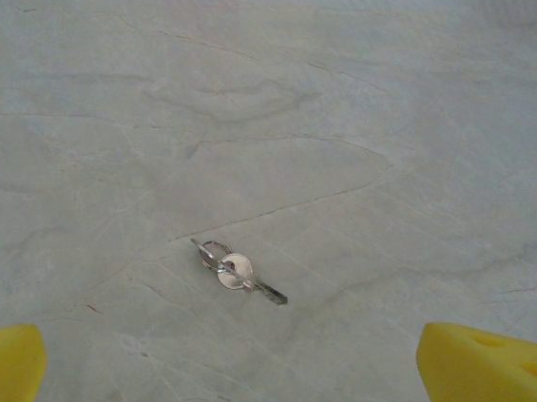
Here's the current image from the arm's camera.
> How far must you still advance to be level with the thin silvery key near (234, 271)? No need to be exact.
Looks like 2in.
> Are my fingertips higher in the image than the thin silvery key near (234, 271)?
No.
